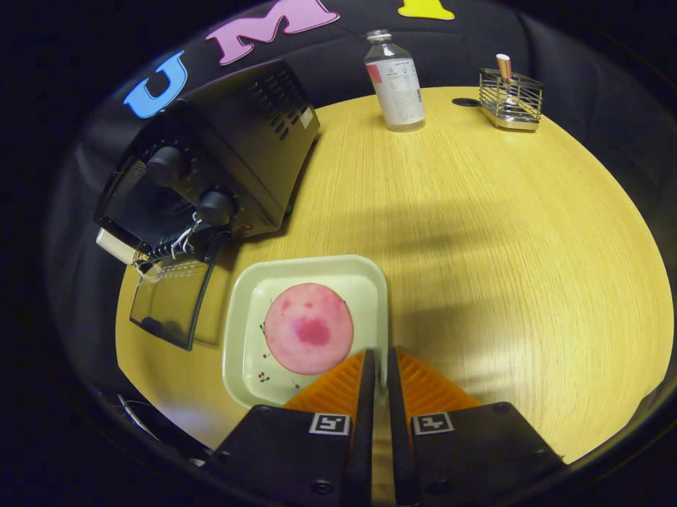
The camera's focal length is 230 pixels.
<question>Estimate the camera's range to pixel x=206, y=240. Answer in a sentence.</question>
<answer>Pixel x=206, y=240 has a depth from the camera of 22.7 centimetres.</answer>
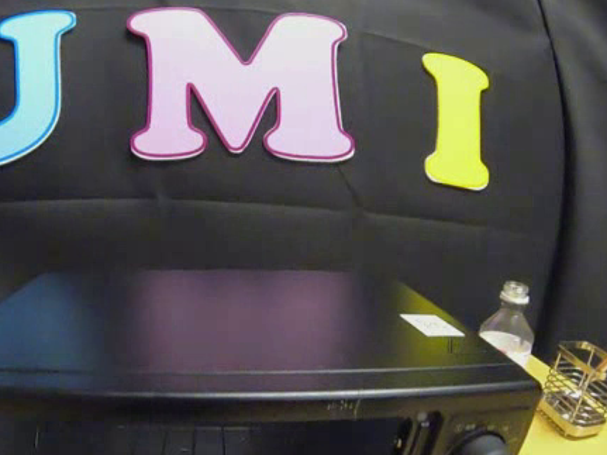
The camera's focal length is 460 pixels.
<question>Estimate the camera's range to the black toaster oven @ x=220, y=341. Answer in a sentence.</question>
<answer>The black toaster oven @ x=220, y=341 has a depth from the camera of 22.1 centimetres.</answer>
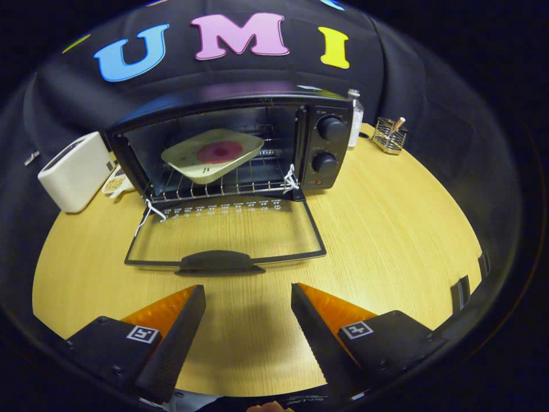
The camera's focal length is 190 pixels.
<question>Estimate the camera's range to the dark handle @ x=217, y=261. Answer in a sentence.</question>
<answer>The dark handle @ x=217, y=261 has a depth from the camera of 19.6 centimetres.</answer>
